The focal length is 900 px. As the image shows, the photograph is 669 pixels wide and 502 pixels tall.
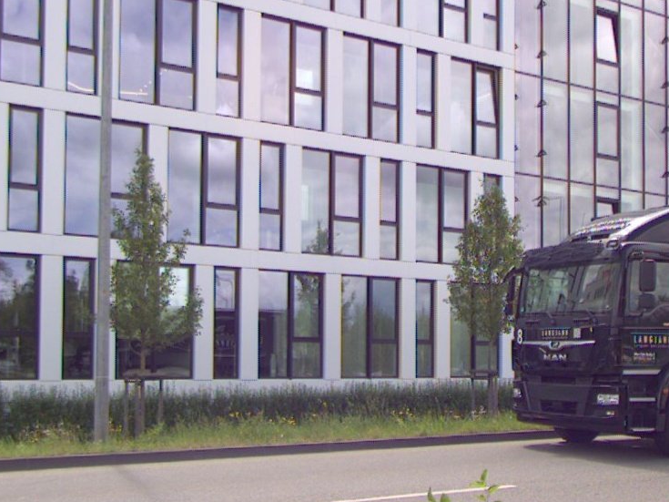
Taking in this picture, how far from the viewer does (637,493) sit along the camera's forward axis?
27.9 ft

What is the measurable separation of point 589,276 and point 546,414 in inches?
88.7

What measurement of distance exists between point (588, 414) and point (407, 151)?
54.5ft

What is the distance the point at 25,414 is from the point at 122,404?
7.43ft

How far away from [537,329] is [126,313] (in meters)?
9.07

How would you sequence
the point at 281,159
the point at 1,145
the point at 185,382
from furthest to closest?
the point at 281,159 → the point at 185,382 → the point at 1,145

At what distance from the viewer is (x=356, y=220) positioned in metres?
27.5

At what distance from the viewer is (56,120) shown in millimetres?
22947

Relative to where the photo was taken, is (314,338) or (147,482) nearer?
(147,482)

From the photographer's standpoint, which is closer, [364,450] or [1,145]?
[364,450]

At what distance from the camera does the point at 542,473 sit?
9.78 meters

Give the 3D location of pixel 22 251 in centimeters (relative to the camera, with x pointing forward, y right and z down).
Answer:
(2229, -767, 3)

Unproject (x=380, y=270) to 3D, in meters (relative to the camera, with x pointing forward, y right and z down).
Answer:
(27.69, 1.45, 0.58)

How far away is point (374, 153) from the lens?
27713mm

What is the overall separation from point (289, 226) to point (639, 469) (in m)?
17.0

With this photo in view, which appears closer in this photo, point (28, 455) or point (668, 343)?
point (28, 455)

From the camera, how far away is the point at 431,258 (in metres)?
28.5

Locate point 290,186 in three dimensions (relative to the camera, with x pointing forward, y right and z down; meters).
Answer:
(26.16, -1.25, -1.77)

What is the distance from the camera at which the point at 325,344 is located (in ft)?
86.2

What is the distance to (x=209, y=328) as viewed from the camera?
2450 centimetres

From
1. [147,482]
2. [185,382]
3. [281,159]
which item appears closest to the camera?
[147,482]

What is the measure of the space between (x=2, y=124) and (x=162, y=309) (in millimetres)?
6708

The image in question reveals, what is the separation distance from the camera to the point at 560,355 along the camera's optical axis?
12971mm
